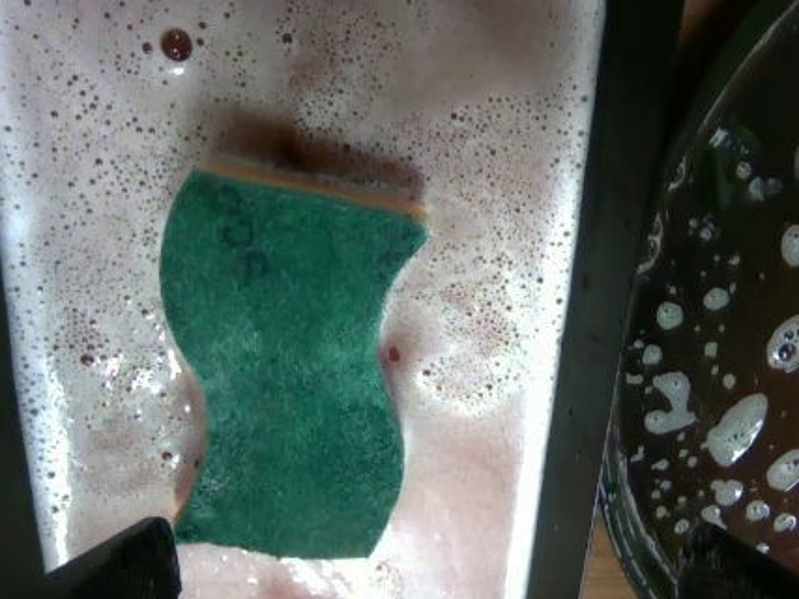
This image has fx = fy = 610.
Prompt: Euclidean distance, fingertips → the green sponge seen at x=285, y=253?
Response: I'd put it at 9.9 centimetres.

